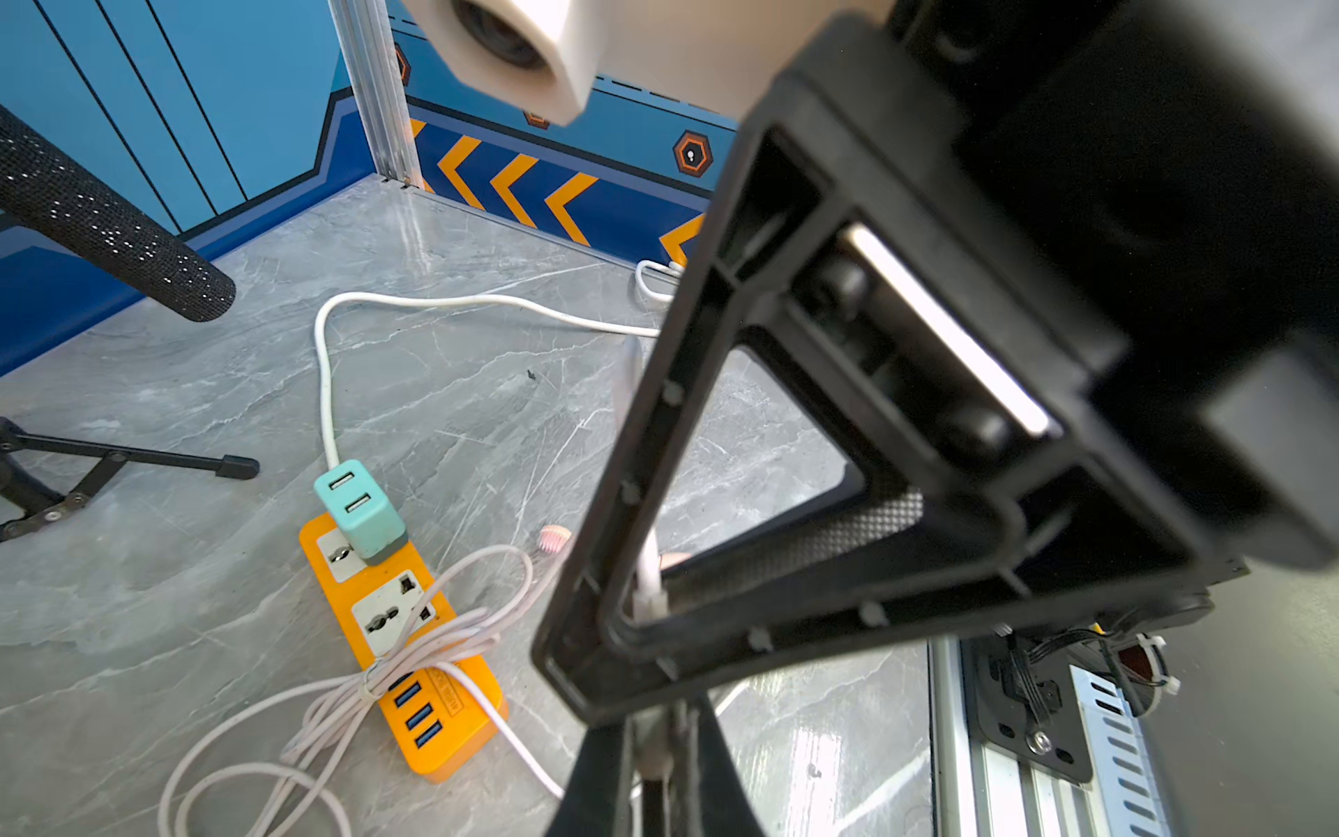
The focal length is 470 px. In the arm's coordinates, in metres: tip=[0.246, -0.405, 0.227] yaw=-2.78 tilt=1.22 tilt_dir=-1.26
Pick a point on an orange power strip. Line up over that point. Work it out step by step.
Orange power strip: pixel (450, 701)
Spot straight below the gripper: (598, 800)
Gap right in the image ≈ -0.081 m
Gap up in the image ≈ 0.035 m
Image right, in the arm's axes = (cos(yaw), sin(yaw)) = (cos(-2.78), sin(-2.78)) = (-0.935, -0.354)
Image up, in the arm's axes = (-sin(yaw), cos(yaw)) = (0.354, -0.935)
Move = gap right · image right + gap up · image up = -0.081 · (-0.935, -0.354) + 0.035 · (0.354, -0.935) = (0.088, -0.004) m
Goal = tip + move = (0.246, -0.405) + (0.088, -0.004) = (0.334, -0.409) m
Length of the move = √(0.088² + (-0.004)²) = 0.088 m
Lined up already (within 0.02 m)? 0.088 ≥ 0.02, so no
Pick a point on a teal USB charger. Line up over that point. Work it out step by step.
Teal USB charger: pixel (358, 511)
Spot straight below the gripper: (598, 800)
Gap right in the image ≈ -0.139 m
Gap up in the image ≈ 0.106 m
Image right, in the arm's axes = (cos(yaw), sin(yaw)) = (cos(-2.78), sin(-2.78)) = (-0.935, -0.354)
Image up, in the arm's axes = (-sin(yaw), cos(yaw)) = (0.354, -0.935)
Move = gap right · image right + gap up · image up = -0.139 · (-0.935, -0.354) + 0.106 · (0.354, -0.935) = (0.167, -0.050) m
Goal = tip + move = (0.246, -0.405) + (0.167, -0.050) = (0.413, -0.455) m
Length of the move = √(0.167² + (-0.050)²) = 0.174 m
Lined up already (within 0.02 m)? 0.174 ≥ 0.02, so no
